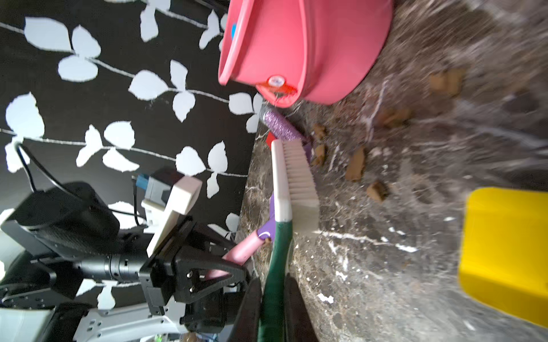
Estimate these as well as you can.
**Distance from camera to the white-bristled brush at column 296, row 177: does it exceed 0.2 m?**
No

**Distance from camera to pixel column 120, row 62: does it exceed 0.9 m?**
No

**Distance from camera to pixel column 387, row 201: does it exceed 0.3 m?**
No

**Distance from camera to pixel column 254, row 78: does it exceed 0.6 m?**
No

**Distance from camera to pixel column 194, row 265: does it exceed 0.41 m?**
No

